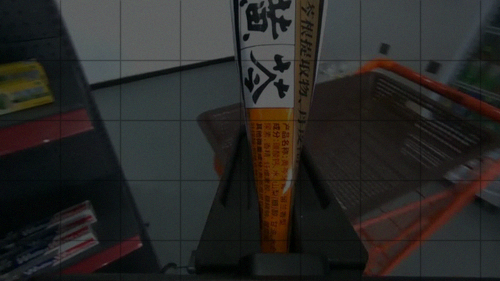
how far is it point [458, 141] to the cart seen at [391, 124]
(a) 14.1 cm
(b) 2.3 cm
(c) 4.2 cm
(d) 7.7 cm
a
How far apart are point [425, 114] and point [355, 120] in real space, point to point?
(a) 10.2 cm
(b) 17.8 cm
b
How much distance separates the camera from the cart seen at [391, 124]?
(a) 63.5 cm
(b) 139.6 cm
a
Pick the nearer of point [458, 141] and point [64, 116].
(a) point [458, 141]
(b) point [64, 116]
b
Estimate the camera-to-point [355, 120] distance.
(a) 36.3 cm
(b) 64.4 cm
b
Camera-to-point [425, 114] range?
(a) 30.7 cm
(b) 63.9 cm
b
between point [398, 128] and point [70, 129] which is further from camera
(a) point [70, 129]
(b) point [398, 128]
b
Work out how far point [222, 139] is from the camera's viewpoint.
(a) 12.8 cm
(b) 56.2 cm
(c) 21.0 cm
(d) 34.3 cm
b
